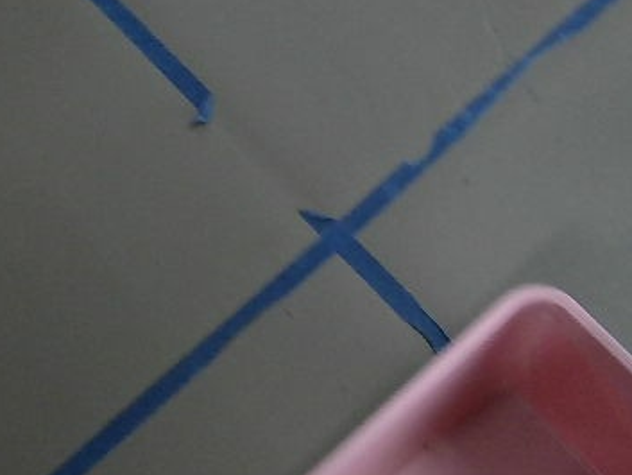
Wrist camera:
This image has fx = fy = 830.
The spot at (303, 56) is at a depth of 393 millimeters.
The real-world distance between the spot at (437, 350) and the spot at (477, 198) is approximately 70 millimeters.
The difference in camera distance, the spot at (301, 43) minus the spot at (516, 404), is 68 millimeters.
The camera sees the spot at (437, 350) at a depth of 340 millimeters.
The camera sees the spot at (208, 77) at a depth of 395 millimeters.
